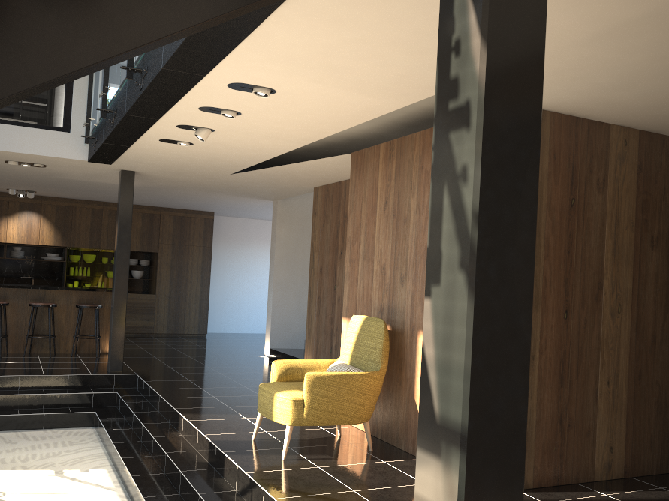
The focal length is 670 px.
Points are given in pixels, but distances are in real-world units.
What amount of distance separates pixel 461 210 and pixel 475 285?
17cm

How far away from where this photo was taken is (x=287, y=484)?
14.7ft

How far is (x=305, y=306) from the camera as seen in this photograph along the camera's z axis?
37.8 feet

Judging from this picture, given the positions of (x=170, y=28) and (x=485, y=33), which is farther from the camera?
(x=170, y=28)

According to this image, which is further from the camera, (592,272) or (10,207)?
(10,207)

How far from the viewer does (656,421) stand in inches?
207

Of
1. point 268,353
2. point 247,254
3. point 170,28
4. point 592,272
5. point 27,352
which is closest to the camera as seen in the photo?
point 170,28

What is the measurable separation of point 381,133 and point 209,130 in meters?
2.06

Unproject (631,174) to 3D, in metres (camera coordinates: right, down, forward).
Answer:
(2.28, -0.58, 5.16)

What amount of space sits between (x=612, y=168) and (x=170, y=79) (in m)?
3.30

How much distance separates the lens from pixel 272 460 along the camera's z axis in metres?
5.04

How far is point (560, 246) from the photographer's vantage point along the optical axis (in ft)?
15.9

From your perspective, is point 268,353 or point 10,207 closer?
point 268,353

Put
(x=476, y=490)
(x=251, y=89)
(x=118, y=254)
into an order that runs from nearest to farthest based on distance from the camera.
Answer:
1. (x=476, y=490)
2. (x=251, y=89)
3. (x=118, y=254)

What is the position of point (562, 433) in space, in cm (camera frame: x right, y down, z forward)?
(165, 133, 482)

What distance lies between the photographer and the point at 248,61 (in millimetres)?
4032

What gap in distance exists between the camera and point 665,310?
5314mm

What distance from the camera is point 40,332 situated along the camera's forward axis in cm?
1018

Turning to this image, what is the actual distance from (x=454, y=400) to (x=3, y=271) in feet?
45.0

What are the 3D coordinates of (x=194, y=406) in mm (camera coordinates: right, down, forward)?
(-1446, 1621, 6848)

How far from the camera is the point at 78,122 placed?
8.20 metres

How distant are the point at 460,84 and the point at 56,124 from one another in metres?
27.4

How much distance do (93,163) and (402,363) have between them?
5038 mm
